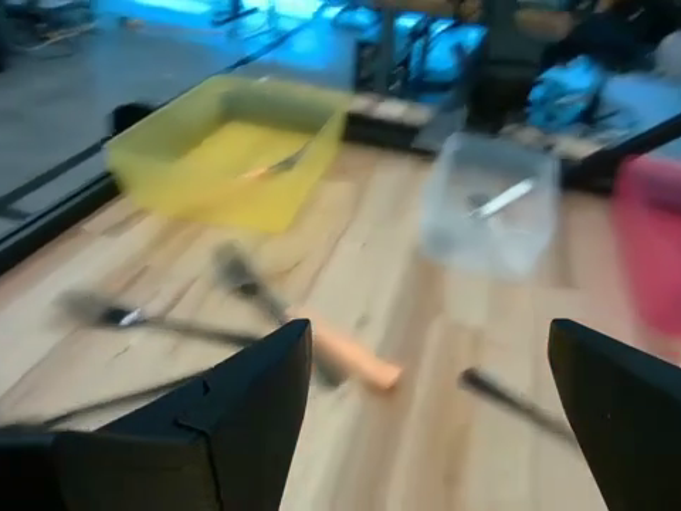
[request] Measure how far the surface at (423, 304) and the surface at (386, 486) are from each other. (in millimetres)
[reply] 168 mm
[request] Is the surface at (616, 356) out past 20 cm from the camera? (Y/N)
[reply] N
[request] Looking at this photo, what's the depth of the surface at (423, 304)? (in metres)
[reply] 0.407 m
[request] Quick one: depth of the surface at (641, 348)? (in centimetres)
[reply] 37.4 cm
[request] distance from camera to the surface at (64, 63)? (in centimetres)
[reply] 309.9 cm
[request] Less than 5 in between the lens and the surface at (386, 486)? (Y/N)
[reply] N
